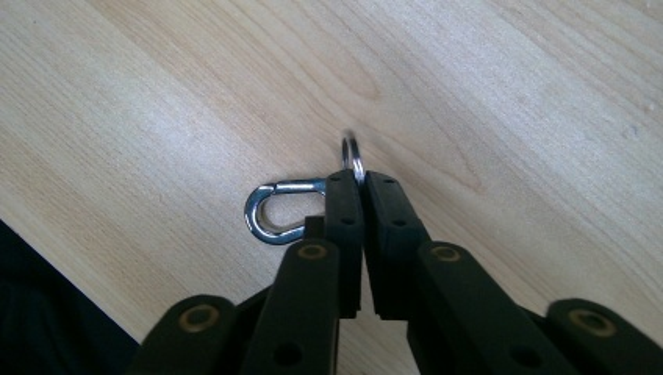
Going straight from the surface at (232,275) to the surface at (559,82) covers 13.6 cm.
From the lens, the surface at (559,82) is about 11.5 cm away.
The surface at (96,330) has a depth from the camera of 16.7 cm.
In this image, the depth of the surface at (47,239) is roughly 13.5 cm.
The segment joining the surface at (96,330) and the surface at (355,146) has a length of 15.8 cm.
The surface at (232,275) appears at a camera distance of 13.0 cm.
The surface at (355,146) lies at roughly 12.2 cm from the camera.
